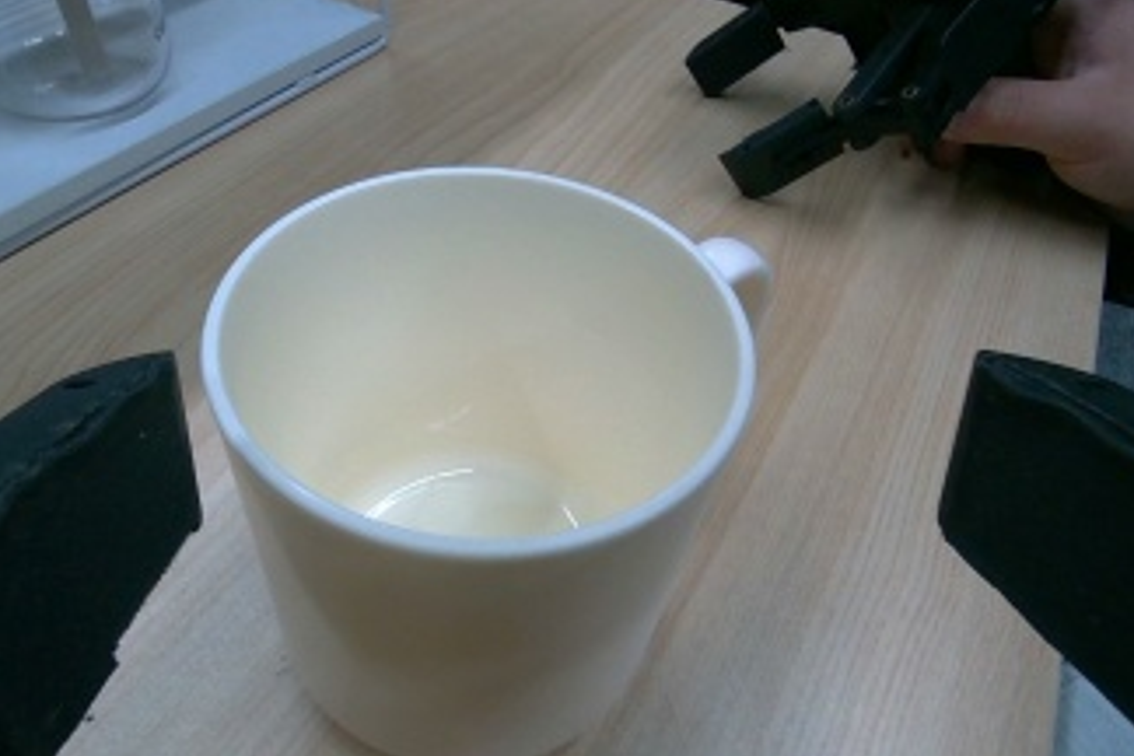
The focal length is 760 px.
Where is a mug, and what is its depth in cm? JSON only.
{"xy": [481, 355], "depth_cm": 17.2}
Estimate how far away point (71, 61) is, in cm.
25.4
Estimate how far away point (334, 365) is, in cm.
15.5
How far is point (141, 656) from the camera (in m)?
0.168
